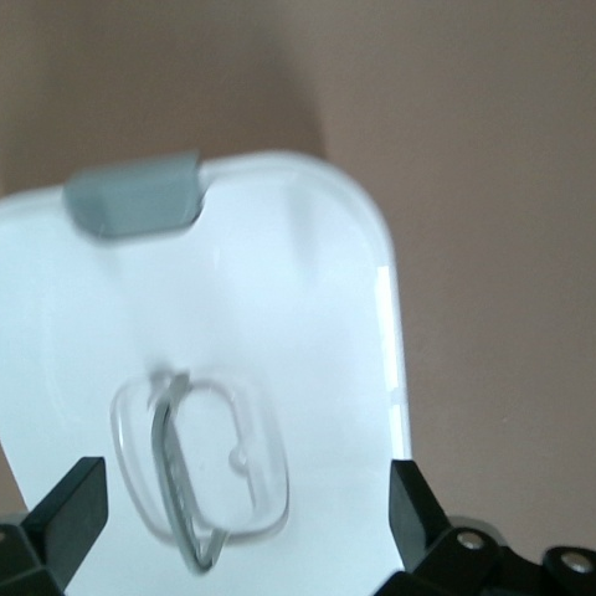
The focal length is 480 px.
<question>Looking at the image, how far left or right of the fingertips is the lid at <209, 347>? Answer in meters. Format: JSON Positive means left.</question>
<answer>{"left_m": 0.026}</answer>
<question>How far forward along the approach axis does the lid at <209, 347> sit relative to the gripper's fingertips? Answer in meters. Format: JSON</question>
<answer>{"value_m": 0.093}</answer>
